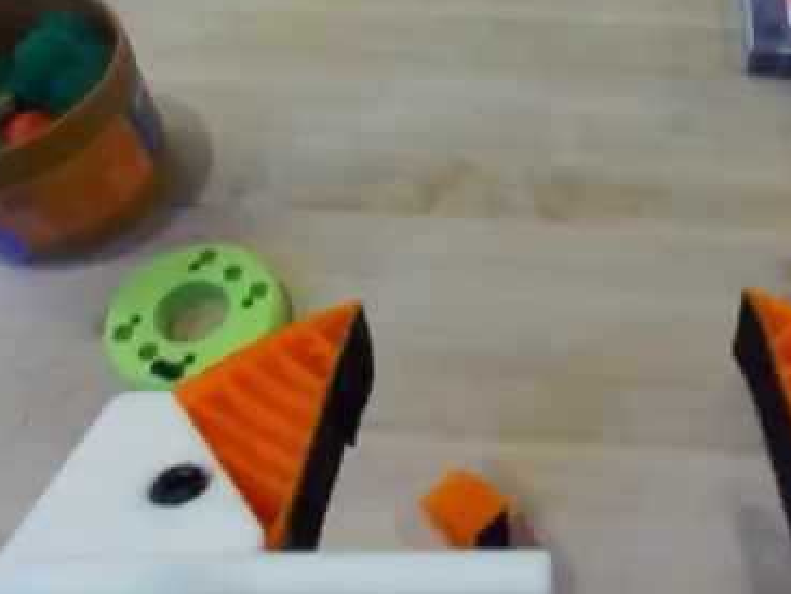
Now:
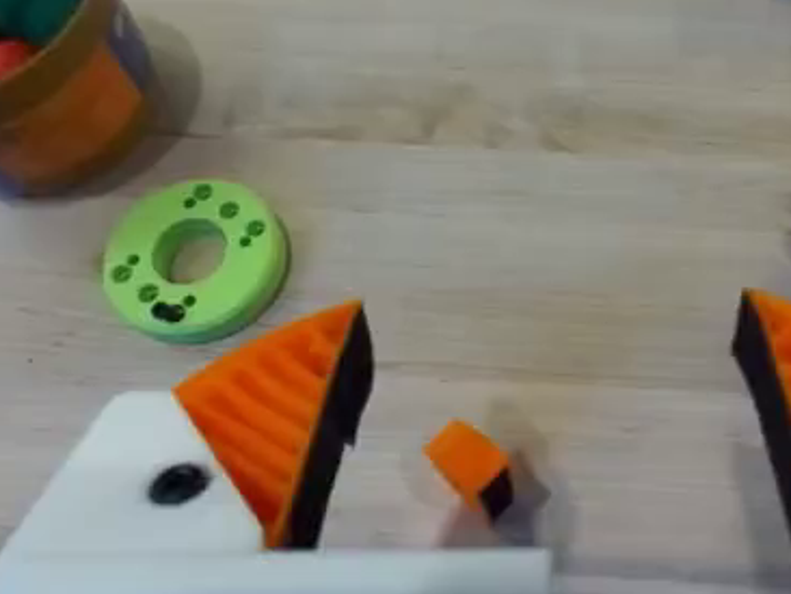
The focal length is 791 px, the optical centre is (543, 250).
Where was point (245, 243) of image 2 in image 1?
[247, 304]
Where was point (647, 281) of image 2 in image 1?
[644, 345]
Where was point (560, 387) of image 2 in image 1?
[558, 449]
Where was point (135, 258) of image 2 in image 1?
[137, 318]
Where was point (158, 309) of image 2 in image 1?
[157, 367]
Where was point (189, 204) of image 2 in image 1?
[193, 267]
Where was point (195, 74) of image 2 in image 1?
[206, 150]
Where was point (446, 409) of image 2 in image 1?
[442, 465]
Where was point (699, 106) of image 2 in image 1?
[692, 181]
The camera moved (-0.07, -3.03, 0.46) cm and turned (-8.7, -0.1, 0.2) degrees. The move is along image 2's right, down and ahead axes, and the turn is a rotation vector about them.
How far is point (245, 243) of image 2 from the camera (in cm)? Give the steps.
Match in image 1: (247, 304)
Lens distortion: small
Corrected for the turn = (247, 304) rotated by (8.7, 0.1, -0.2) degrees = (248, 185)
Parallax in y = 185 - 243 = -58 px
Pixels from centre = 185 - 250 = -65 px
Depth = (focal length · move down - pixels from centre · move ahead) / parallax = (791 · (-3.03) - (-65) · 0.46) / (-58) = (-2396.73 - (-29.9)) / (-58) = -2366.83 / (-58) = 40.8 cm
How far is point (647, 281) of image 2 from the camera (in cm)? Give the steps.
Match in image 1: (644, 345)
Lens distortion: small
Corrected for the turn = (644, 345) rotated by (8.7, 0.1, -0.2) degrees = (645, 224)
Parallax in y = 224 - 281 = -57 px
Pixels from centre = 224 - 250 = -26 px
Depth = (focal length · move down - pixels from centre · move ahead) / parallax = (791 · (-3.03) - (-26) · 0.46) / (-57) = (-2396.73 - (-11.96)) / (-57) = -2384.77 / (-57) = 41.8 cm
